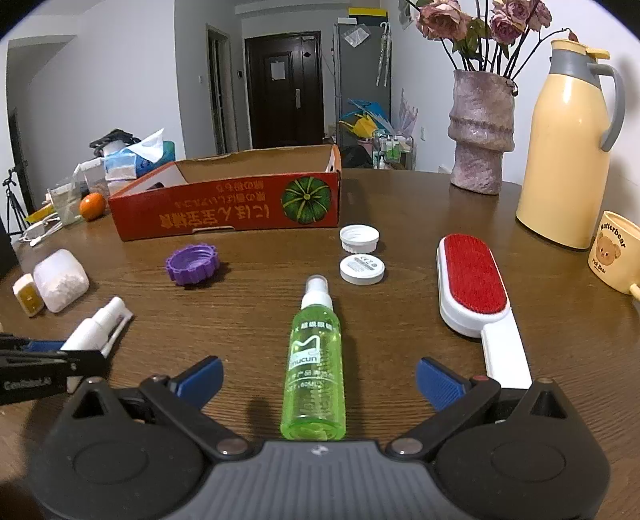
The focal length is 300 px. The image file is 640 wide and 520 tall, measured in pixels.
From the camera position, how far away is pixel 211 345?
8.08 inches

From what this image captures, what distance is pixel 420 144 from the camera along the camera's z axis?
170.8 cm

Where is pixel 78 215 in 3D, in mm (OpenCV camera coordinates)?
(-556, -168, 498)

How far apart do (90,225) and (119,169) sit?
132 mm

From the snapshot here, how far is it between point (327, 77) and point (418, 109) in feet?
9.637

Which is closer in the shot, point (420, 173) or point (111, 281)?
point (111, 281)

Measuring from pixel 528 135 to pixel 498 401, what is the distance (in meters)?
0.873

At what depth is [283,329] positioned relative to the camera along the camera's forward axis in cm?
21.9

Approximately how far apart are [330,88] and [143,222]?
180.61 inches

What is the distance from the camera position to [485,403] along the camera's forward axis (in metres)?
0.071

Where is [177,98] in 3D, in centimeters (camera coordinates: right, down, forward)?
(-132.9, -175.7, 208.8)

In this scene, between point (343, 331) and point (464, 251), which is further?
point (464, 251)

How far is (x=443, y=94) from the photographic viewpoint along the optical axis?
120.0cm

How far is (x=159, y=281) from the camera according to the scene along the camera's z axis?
0.918ft

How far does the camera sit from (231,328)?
0.725 ft

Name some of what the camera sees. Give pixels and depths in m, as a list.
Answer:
- vase (482,132): 0.420 m
- wooden counter (400,200): 0.449 m

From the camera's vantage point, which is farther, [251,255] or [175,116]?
[175,116]

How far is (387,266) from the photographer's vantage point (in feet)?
0.939
